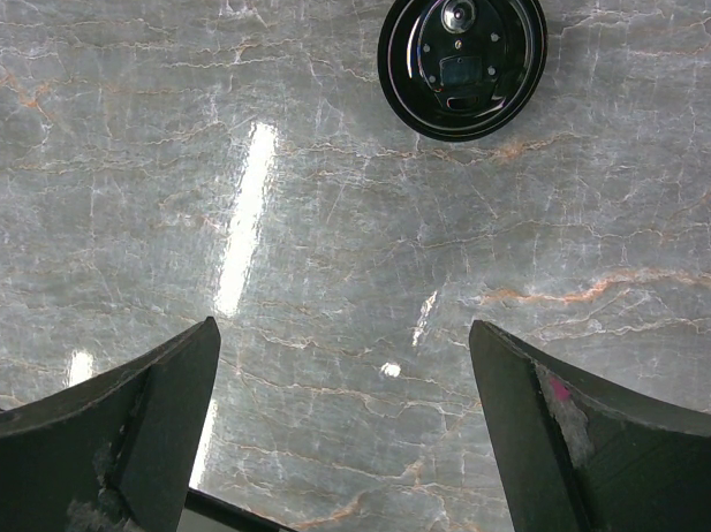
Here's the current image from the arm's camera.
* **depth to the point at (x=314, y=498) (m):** 0.395
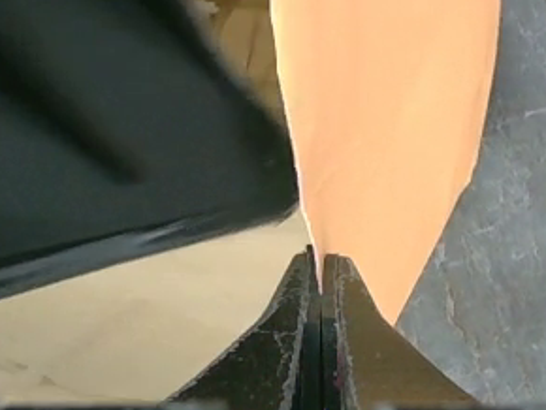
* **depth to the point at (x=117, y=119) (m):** 0.113
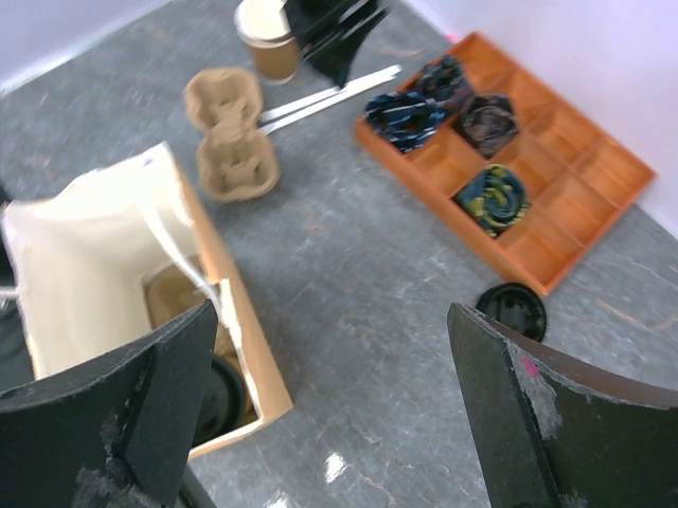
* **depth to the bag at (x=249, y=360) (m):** 0.278
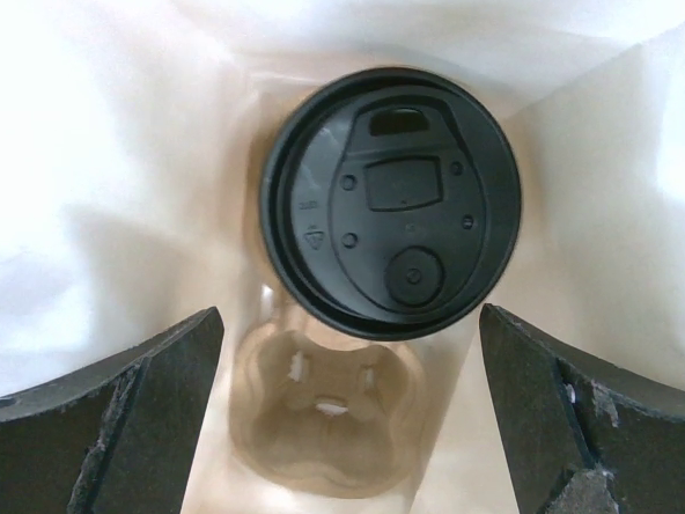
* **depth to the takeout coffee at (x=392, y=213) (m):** 0.141
